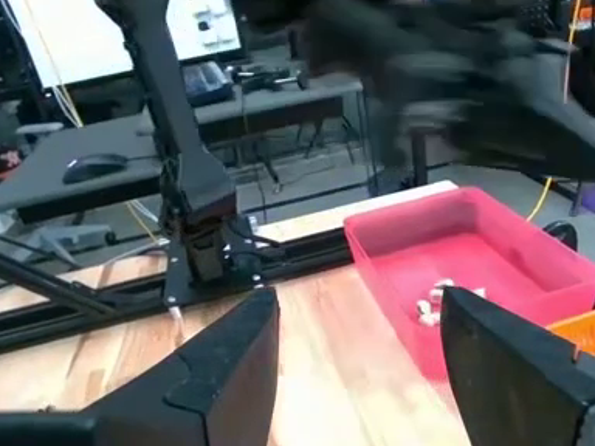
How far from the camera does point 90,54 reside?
2790mm

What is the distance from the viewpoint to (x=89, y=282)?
74.4 centimetres

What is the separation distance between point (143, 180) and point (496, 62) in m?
0.850

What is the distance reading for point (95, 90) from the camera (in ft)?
9.815

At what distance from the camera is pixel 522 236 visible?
0.556m

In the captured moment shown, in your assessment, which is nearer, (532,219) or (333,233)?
(333,233)

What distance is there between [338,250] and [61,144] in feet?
2.995

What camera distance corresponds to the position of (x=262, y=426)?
8.7cm

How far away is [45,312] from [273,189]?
2.597 meters

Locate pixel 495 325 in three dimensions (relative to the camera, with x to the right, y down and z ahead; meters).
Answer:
(0.033, 0.017, 0.083)

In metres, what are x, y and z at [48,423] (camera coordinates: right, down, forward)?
(-0.017, 0.014, 0.035)

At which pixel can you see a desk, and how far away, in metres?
(264, 90), 1.075 metres

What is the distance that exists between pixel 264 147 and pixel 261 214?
0.883m

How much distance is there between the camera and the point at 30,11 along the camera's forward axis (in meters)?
2.636

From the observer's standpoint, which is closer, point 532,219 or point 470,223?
point 470,223

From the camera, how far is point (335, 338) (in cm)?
53.3

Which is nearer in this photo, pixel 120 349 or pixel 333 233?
pixel 120 349

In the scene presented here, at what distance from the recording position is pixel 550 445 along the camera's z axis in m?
0.064
